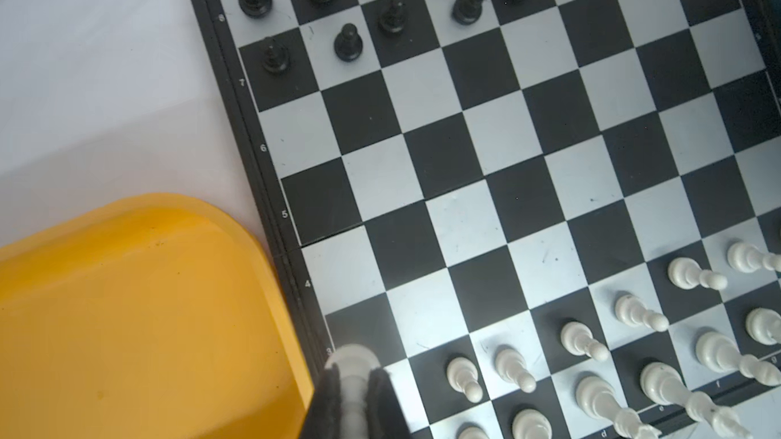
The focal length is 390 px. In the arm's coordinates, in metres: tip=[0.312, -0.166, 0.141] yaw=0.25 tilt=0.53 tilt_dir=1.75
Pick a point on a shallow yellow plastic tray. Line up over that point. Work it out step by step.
Shallow yellow plastic tray: pixel (49, 345)
Going straight down, the gripper lands at: (342, 289)
Error right in the picture ≈ -0.165 m
Error up in the picture ≈ -0.030 m
Picture right, in the arm's axes = (cos(yaw), sin(yaw)) = (cos(0.25), sin(0.25)) = (0.969, 0.247)
Picture up, in the arm's axes = (-sin(yaw), cos(yaw)) = (-0.247, 0.969)
Move = error right × picture right + error up × picture up = -0.165 × (0.969, 0.247) + (-0.030) × (-0.247, 0.969) = (-0.152, -0.070) m
Goal = tip + move = (0.312, -0.166) + (-0.152, -0.070) = (0.160, -0.236) m
Distance to move = √((-0.152)² + (-0.070)²) = 0.167 m
Lined up to begin with (within 0.02 m)? 0.167 ≥ 0.02, so no
